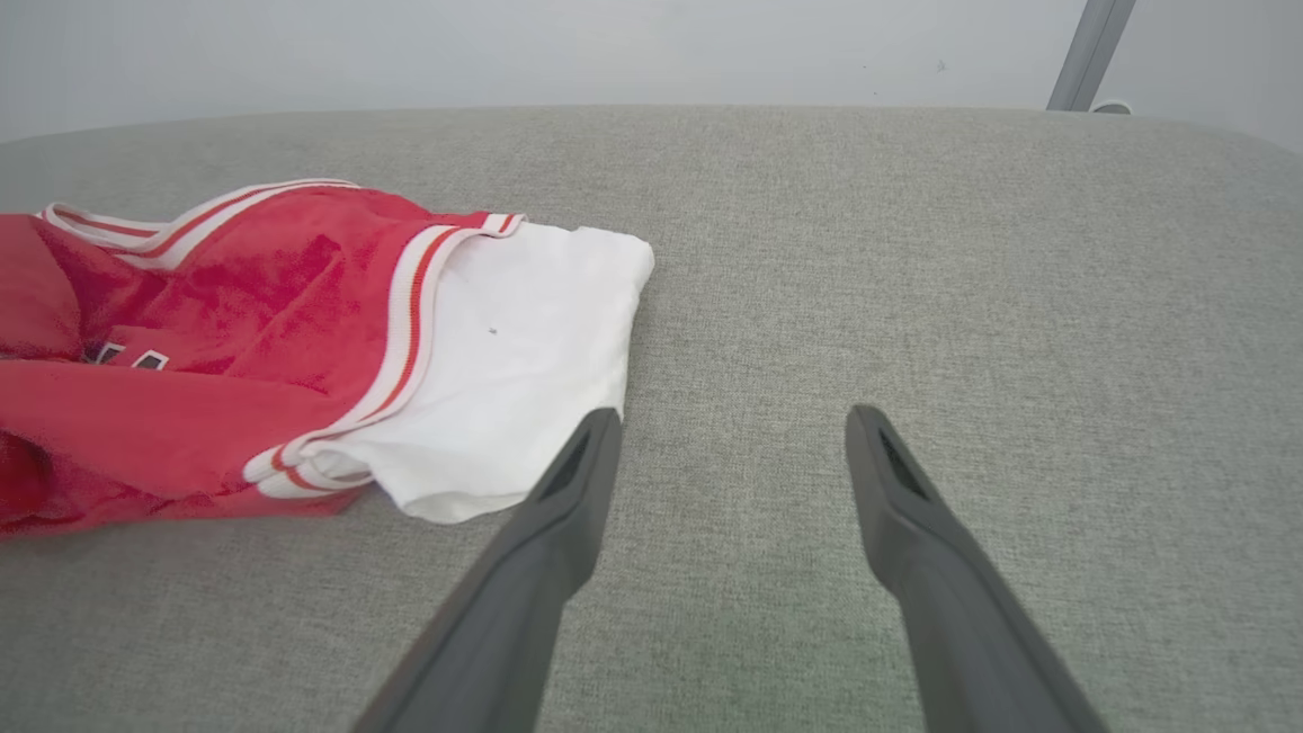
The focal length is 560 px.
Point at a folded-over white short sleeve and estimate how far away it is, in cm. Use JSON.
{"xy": [537, 292], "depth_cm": 20.5}
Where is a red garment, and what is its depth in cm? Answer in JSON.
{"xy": [212, 334], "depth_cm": 20.8}
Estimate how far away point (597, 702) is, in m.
0.153
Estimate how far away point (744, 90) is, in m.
0.507
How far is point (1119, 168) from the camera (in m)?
0.296
